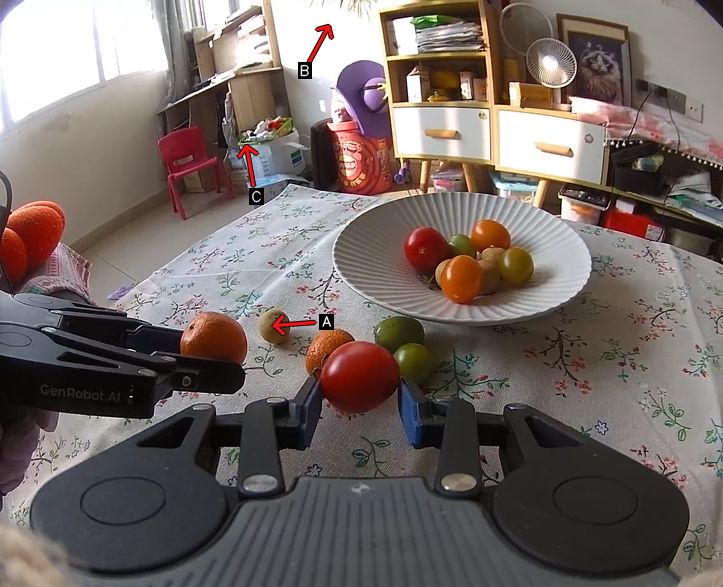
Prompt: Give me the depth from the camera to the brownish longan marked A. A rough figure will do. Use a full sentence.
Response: In camera coordinates, the brownish longan marked A has a depth of 9 in.

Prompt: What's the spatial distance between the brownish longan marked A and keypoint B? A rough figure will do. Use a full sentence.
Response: The real-world distance between the brownish longan marked A and keypoint B is approximately 64 in.

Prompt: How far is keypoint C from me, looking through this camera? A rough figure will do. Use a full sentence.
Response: The camera's distance to keypoint C comes out to 57 in.

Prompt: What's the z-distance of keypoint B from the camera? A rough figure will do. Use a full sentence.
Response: In camera coordinates, keypoint B has a depth of 46 in.

